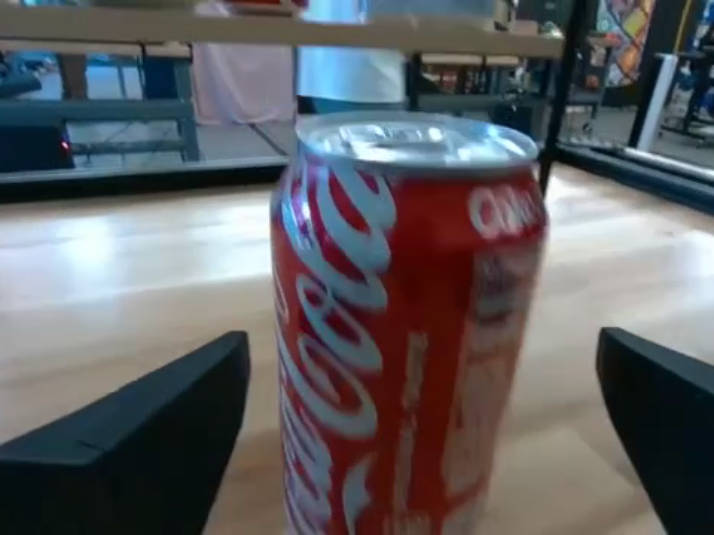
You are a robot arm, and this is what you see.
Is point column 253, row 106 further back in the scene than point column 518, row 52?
yes
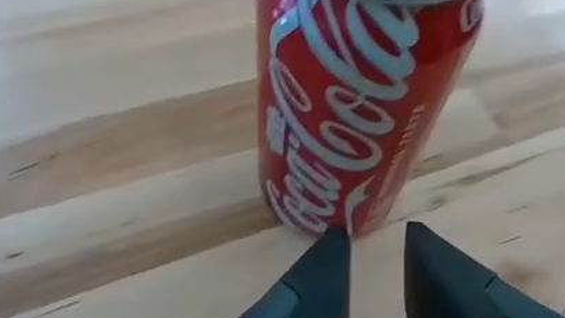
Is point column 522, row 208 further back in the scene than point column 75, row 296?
yes
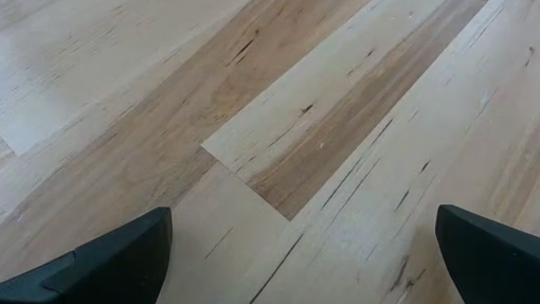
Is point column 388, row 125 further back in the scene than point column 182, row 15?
no
